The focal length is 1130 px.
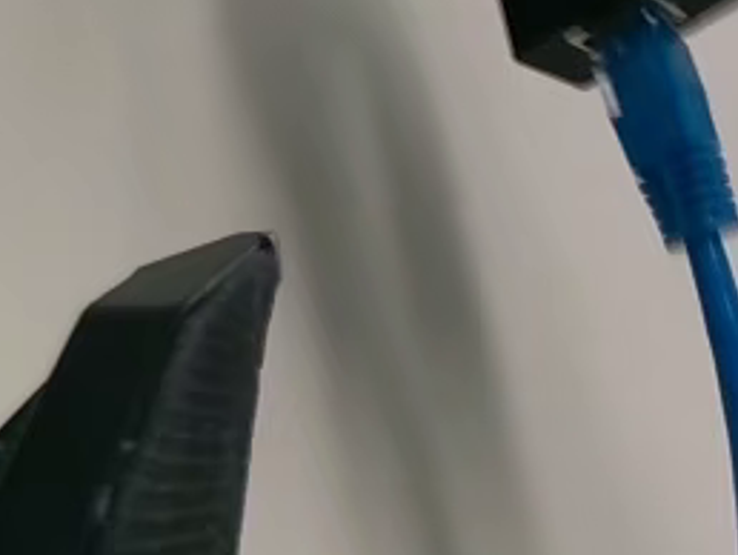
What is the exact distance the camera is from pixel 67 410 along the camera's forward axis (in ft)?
0.24

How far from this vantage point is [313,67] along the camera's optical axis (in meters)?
0.30

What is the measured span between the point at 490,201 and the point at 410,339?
0.05m

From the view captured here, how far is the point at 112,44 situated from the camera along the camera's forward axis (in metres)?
0.27

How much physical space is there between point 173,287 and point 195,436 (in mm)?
12

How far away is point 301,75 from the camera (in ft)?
0.96

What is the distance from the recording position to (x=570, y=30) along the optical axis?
19.3 cm

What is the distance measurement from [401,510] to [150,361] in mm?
179

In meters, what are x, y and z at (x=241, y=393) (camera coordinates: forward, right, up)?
(0.092, -0.010, -0.009)

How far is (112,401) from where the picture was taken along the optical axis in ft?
0.24

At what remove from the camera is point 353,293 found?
26.9 centimetres

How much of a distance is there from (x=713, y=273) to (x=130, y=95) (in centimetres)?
14.7

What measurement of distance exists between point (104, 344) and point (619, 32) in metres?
0.14

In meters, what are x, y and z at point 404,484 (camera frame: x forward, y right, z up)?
(0.250, 0.008, -0.044)

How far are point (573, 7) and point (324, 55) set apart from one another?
0.391ft

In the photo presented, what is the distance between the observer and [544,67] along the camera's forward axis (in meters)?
0.20

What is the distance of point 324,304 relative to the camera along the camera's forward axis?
0.26m

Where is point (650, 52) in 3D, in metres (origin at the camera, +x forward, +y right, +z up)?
(0.188, 0.048, 0.038)
